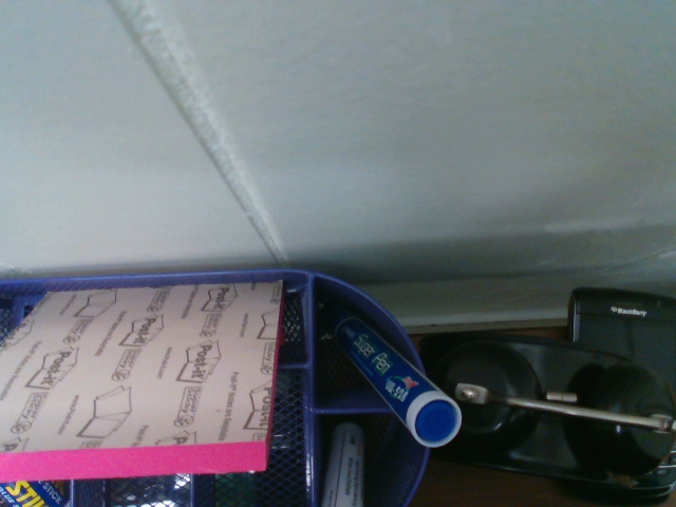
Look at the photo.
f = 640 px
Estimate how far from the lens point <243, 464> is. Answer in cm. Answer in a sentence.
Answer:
From where the picture was taken, point <243, 464> is about 19.3 centimeters away.
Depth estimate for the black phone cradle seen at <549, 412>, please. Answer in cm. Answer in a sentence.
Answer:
The range from the camera to the black phone cradle seen at <549, 412> is 21.8 centimeters.
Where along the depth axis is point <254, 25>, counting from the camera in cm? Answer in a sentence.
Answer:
Looking through the camera, point <254, 25> is about 8.2 centimeters away.
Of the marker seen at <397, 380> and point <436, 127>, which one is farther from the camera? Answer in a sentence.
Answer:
Of the two, point <436, 127> and the marker seen at <397, 380>, the farther is the marker seen at <397, 380>.
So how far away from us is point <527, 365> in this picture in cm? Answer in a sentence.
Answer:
Point <527, 365> has a depth from the camera of 24.0 centimeters.
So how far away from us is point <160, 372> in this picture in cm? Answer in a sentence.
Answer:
The image puts point <160, 372> at a depth of 22.4 centimeters.
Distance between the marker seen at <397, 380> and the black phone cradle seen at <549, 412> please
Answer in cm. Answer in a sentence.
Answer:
The marker seen at <397, 380> and the black phone cradle seen at <549, 412> are 5.2 centimeters apart.
